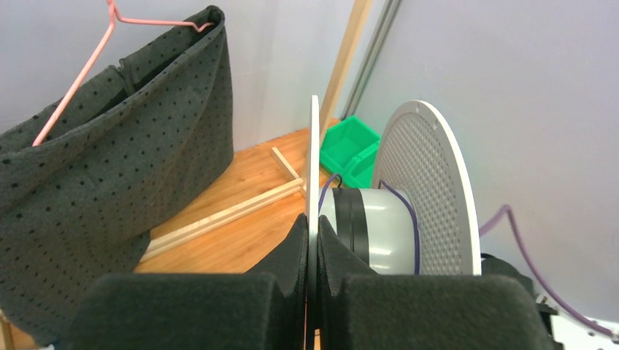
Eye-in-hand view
For the point at [223, 156] versus the point at [95, 87], closer to the camera is the point at [95, 87].
In the depth comparison of the point at [582, 178] and the point at [116, 270], the closer one is the point at [116, 270].
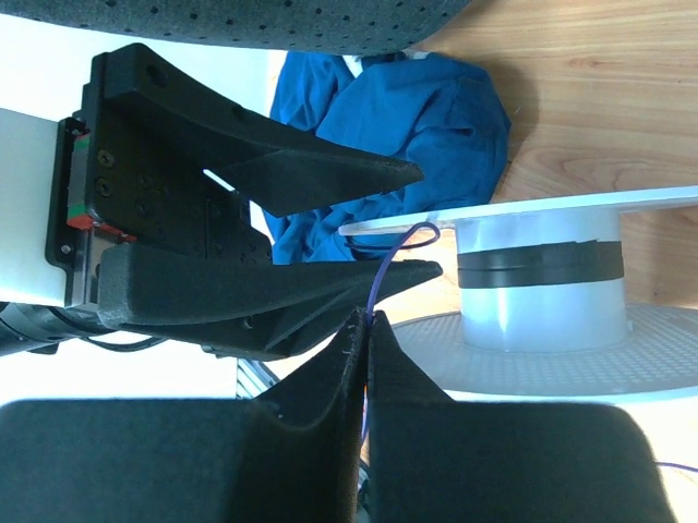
For the point at [376, 126] versus the point at [120, 92], closer to the camera is the point at [120, 92].
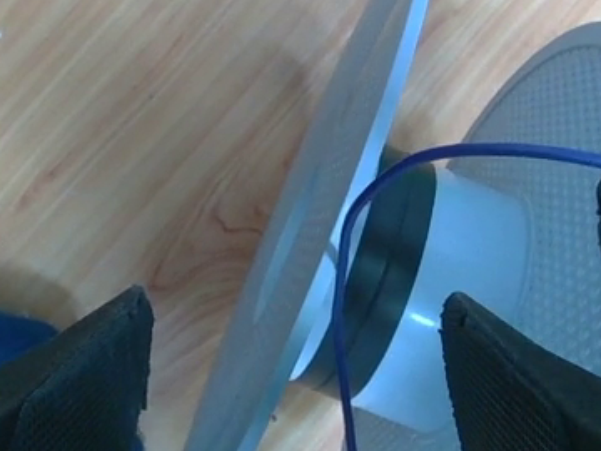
For the point at [560, 12] versus the point at [379, 201], closer to the camera is the point at [379, 201].
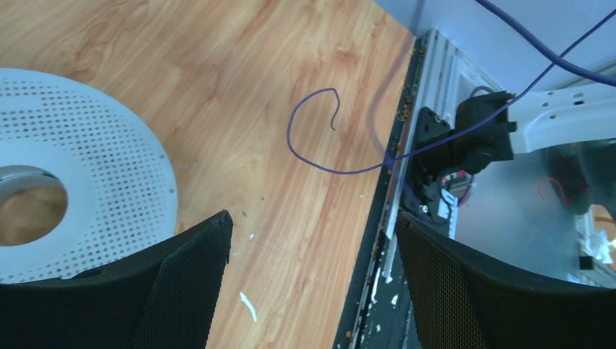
For the point at [497, 329] versus the point at [500, 115], closer to the camera is the point at [497, 329].
